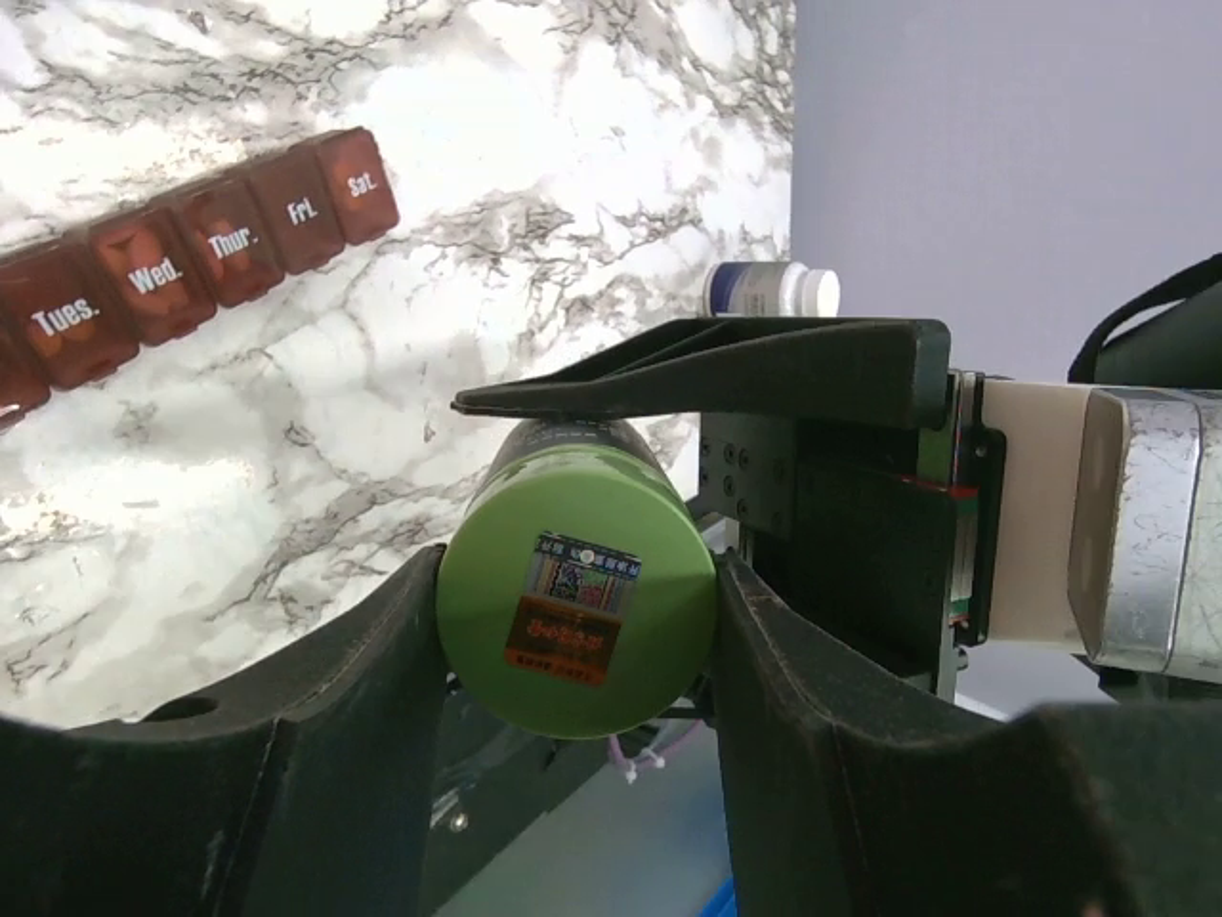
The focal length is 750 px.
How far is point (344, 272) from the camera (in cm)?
31.7
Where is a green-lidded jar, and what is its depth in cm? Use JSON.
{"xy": [575, 577], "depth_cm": 12.5}
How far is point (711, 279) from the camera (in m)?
0.55
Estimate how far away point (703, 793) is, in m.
0.67
